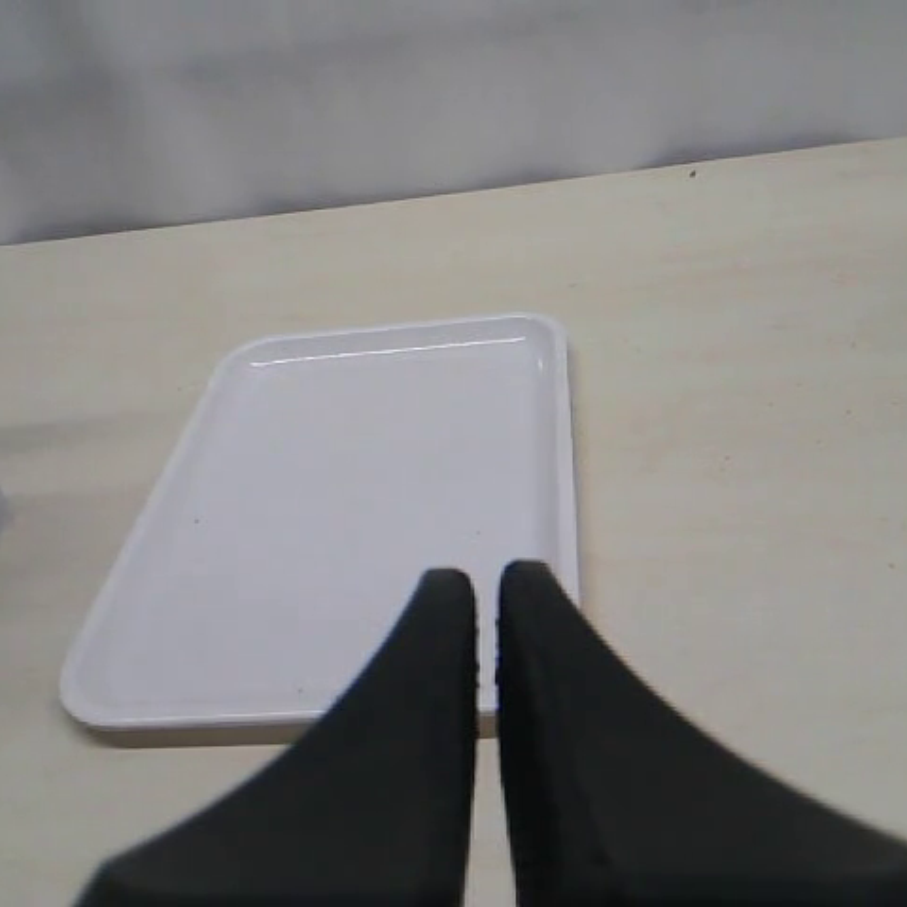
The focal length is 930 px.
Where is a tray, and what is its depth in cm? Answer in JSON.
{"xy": [346, 462], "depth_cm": 45.4}
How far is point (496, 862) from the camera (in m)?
0.287
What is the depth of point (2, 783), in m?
0.332
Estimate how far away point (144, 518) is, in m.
0.423
